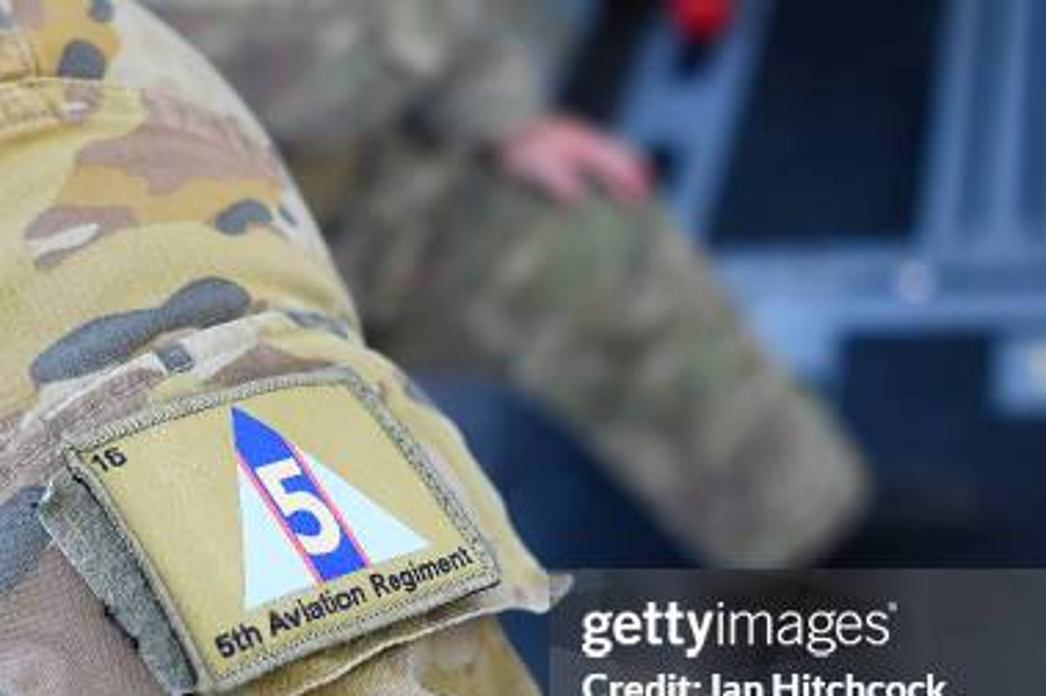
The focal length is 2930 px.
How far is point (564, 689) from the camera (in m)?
0.918
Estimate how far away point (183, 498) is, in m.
0.753
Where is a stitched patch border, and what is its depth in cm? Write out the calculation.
Pixel: (324, 633)
Edge pixels: (70, 473), (495, 562)
Apparent span = sqrt((495 - 70)^2 + (562 - 473)^2) = 434 px
Physical span ≈ 11.2 cm
Depth = focal length * physical span / apparent span = 2930 * 11.2 / 434 = 75.6 cm
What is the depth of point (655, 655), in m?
0.936
